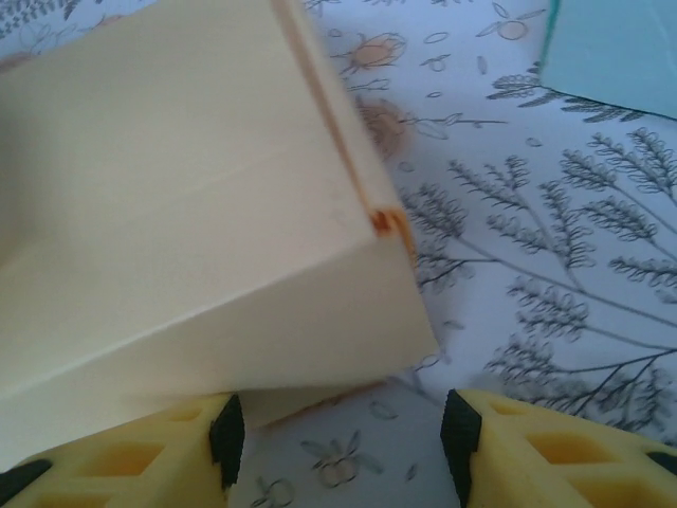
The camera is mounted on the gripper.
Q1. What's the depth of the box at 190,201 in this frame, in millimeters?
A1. I'd say 86 mm.

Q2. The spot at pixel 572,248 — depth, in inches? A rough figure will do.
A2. 4 in, roughly.

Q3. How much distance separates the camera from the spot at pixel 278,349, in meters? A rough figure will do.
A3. Roughly 0.08 m from the viewpoint.

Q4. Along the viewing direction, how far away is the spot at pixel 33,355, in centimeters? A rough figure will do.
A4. 7 cm.

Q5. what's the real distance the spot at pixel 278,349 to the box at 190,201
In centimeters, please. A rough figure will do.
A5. It comes to 4 cm.

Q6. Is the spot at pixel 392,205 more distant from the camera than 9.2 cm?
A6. nope

